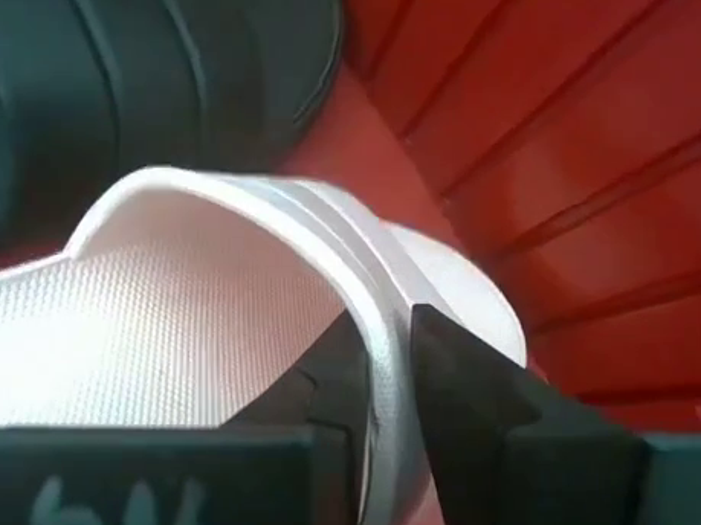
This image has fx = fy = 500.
**Question:** Can you tell how far the spot at (660, 77) is from the camera in meters?
**Answer:** 0.137m.

**Question:** What's the distance between the spot at (77, 321) and the spot at (660, 77) in meters?
**Answer:** 0.171m.

**Question:** Depth of the spot at (49, 46) from the viewer in meters?
**Answer:** 0.124m.

**Question:** Is the spot at (214, 501) further away from the camera than the spot at (217, 58)? True or false?
**Answer:** False.

**Question:** What's the z-distance of the spot at (529, 241) from the camera in meters?
**Answer:** 0.202m.

**Question:** I'm trying to tell which is farther from the camera, the spot at (605, 116) or the spot at (77, 321).
**Answer:** The spot at (605, 116).

